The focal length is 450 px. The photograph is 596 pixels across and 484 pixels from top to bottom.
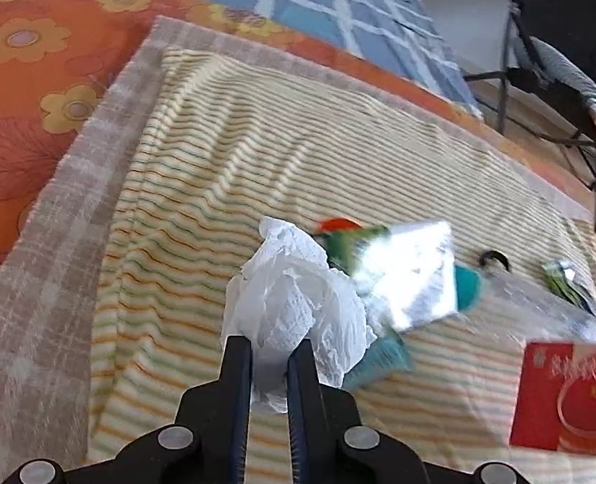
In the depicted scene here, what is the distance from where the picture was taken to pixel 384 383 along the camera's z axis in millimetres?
267

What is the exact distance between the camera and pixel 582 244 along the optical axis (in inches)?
20.40

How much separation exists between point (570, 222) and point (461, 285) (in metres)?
0.363

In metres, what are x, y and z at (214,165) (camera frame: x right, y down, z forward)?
(-0.061, -0.056, 0.320)

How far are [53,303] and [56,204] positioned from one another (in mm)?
71

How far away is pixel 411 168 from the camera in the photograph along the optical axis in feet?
1.412

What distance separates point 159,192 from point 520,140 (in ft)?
5.490

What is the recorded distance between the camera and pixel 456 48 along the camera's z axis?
1743 mm

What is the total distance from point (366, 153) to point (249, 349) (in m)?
0.329

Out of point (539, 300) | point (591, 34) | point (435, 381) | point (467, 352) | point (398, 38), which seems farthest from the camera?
point (591, 34)

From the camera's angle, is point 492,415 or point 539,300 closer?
point 492,415

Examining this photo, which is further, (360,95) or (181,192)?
(360,95)

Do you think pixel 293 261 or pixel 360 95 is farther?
pixel 360 95

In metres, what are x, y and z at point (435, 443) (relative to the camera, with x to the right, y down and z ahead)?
(0.089, 0.127, 0.254)

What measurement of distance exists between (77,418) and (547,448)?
27.7 centimetres

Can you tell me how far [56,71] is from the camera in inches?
13.48

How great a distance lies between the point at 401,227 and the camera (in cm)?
25.7

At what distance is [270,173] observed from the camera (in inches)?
13.39

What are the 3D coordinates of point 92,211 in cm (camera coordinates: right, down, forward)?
(-13.0, -1.9, 26.1)

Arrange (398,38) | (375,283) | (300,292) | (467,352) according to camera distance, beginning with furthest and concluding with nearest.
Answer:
(398,38) → (467,352) → (375,283) → (300,292)

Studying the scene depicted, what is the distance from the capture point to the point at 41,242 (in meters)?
0.235

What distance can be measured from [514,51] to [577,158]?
858 millimetres

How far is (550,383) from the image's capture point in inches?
9.89
